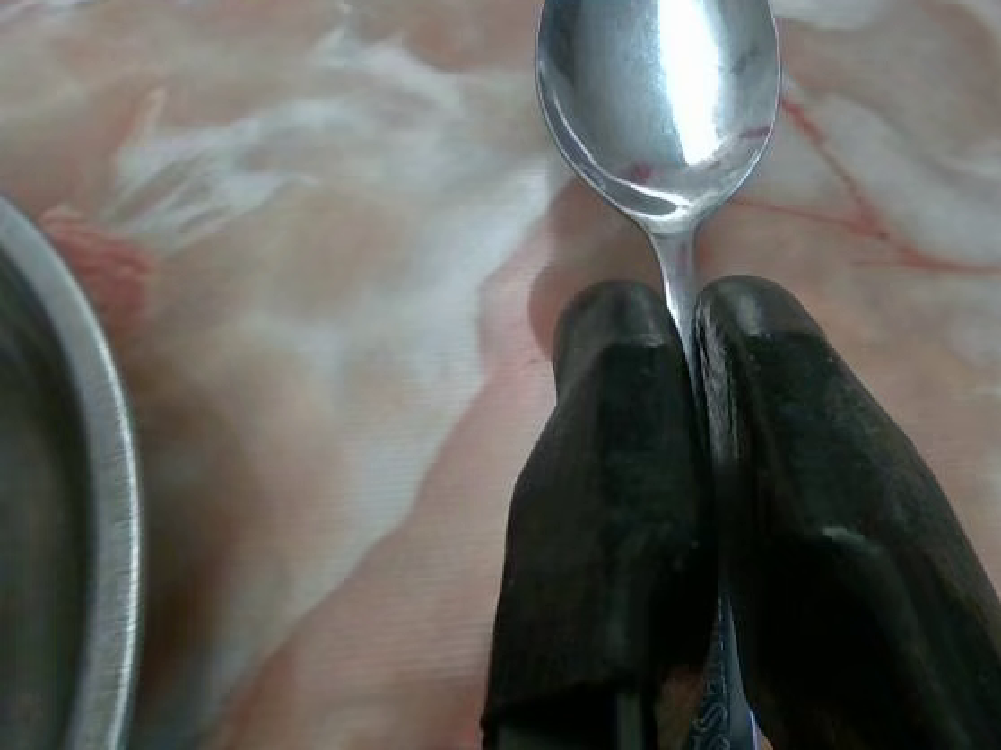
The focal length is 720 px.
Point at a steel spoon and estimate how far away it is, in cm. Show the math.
Position in the image: (661, 60)
Edges: (541, 101), (757, 160)
Size in pixels = √((757 - 541)² + (160 - 101)²) = 224 px
Physical size ≈ 3.8 cm
Distance from the camera = focal length · physical size / size in pixels = 720 · 3.8 / 224 = 12.2 cm
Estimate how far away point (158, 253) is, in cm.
14.9
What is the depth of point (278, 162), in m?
0.164
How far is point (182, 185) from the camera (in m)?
0.159
